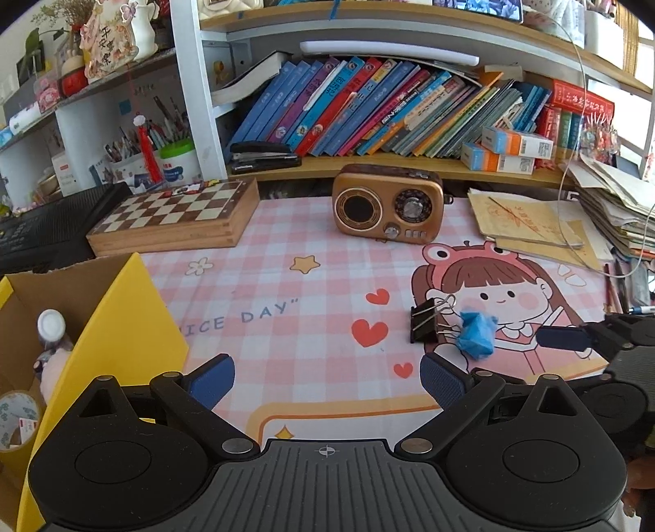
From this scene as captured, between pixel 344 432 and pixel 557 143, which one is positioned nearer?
pixel 344 432

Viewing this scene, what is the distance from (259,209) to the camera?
48.0 cm

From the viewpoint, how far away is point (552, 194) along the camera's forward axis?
0.470 metres

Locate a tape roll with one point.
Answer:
(14, 418)

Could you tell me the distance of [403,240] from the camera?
377 mm

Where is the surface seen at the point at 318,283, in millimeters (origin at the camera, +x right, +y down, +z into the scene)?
(-11, 1, 336)

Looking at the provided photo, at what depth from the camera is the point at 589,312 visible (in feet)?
0.873

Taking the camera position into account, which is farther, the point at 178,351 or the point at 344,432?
the point at 178,351

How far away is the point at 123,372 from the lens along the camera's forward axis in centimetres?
16.8

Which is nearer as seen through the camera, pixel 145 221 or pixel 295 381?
pixel 295 381

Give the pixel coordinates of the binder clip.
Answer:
[426, 324]

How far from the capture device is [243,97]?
42.8 cm

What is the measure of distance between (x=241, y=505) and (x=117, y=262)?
0.224 m

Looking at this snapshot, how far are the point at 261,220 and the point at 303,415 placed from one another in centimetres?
31.4

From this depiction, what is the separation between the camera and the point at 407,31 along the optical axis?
0.418 m

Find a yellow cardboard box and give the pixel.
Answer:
(119, 323)

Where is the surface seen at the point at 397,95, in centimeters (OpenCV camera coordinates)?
(12.1, -32.7, 45.3)

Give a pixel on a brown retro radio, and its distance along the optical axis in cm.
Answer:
[388, 204], 35.2 cm

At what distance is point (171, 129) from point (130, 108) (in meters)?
0.238

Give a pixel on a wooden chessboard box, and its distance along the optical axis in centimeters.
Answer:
[176, 219], 38.5 centimeters

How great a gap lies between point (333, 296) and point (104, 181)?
712mm

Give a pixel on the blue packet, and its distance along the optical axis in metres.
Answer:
(476,334), 0.238 metres

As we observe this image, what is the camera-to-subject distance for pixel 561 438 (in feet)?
0.157
